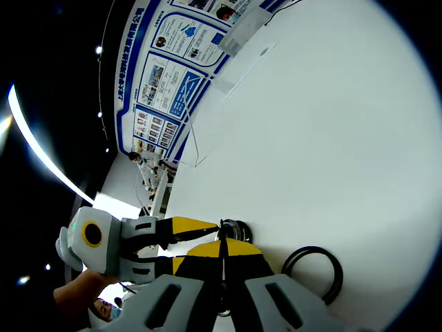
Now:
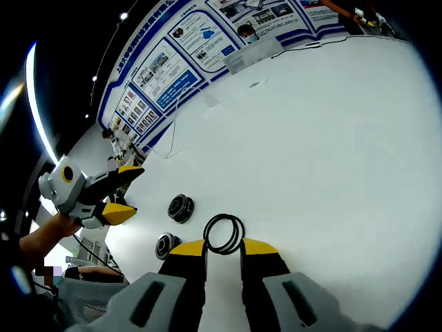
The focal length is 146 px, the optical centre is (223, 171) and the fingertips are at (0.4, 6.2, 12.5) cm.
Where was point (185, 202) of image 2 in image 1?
[237, 230]
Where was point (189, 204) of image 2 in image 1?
[244, 233]
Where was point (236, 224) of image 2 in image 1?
[337, 264]
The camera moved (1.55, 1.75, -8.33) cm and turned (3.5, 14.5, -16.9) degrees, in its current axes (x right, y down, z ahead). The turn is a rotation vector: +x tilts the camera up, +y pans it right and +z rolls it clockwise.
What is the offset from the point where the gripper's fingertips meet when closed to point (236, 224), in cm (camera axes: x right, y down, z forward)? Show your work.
Match in image 1: (337, 264)
Lens distortion: too large to triangulate
Estimated depth ≈ 14.5 cm
Right of the camera ≈ 1.3 cm
Down from the camera ≈ 5.5 cm
From the fingertips = (right, down, depth) - fingertips = (1.3, 5.5, 14.5) - (0.4, 6.2, 12.5) = (0.9, -0.7, 2.0) cm
If I closed now, would that point be between the fingertips? no
